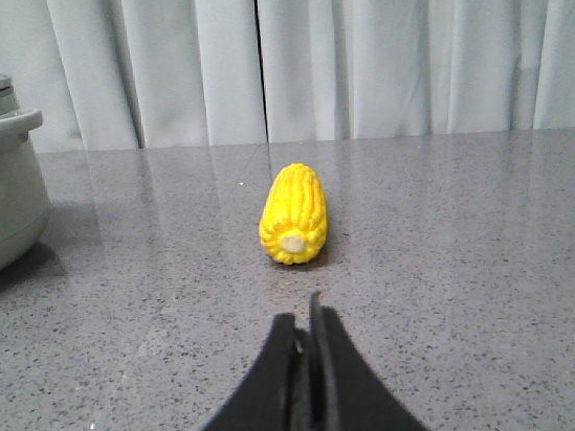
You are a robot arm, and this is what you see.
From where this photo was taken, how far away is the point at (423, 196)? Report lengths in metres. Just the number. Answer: 0.514
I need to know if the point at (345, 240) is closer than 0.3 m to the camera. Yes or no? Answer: No
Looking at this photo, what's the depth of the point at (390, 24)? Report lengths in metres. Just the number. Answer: 0.701
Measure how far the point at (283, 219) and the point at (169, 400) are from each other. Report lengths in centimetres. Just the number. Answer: 15.2
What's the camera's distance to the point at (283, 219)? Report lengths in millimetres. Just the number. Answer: 371
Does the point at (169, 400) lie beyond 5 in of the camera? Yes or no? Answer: Yes
